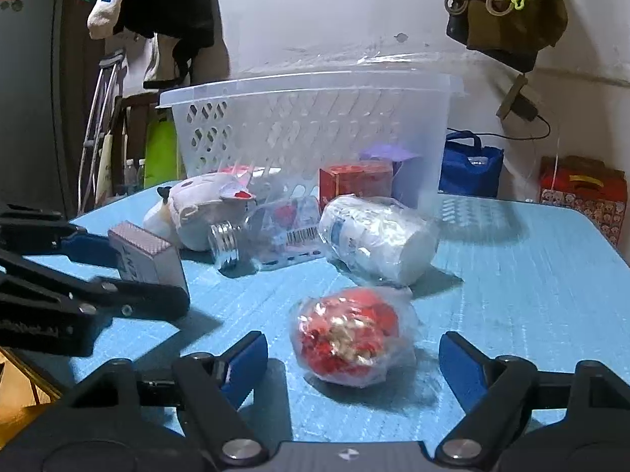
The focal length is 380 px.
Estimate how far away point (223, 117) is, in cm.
29.0
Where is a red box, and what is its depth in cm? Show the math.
Location: (368, 178)
Opposite edges: (319, 189), (392, 175)
Size in pixels = sqrt((392 - 319)**2 + (189 - 175)**2) = 74 px
Physical size ~ 5.4 cm
Distance = focal length * physical size / size in pixels = 380 * 5.4 / 74 = 27.7 cm
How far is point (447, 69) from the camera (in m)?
0.92
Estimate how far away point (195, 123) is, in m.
0.30
